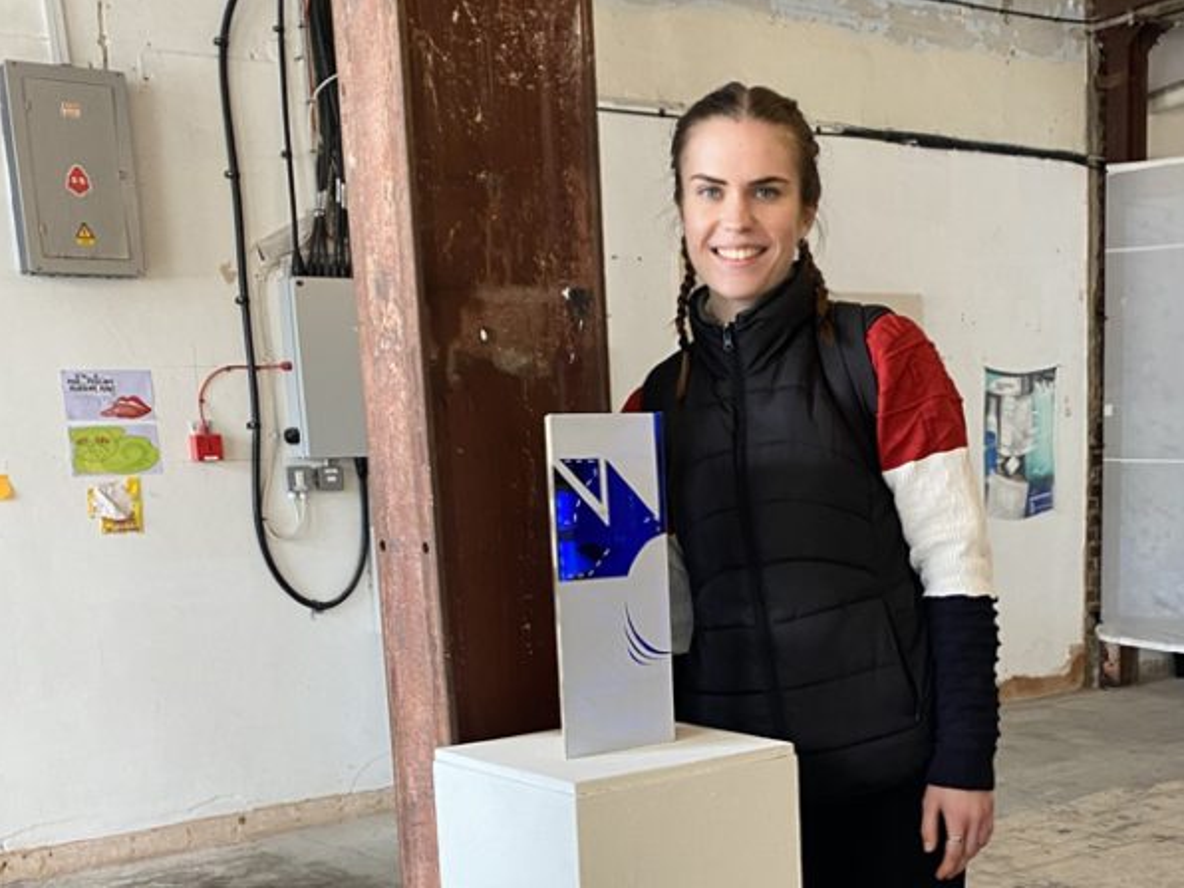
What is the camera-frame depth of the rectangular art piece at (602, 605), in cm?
96.9
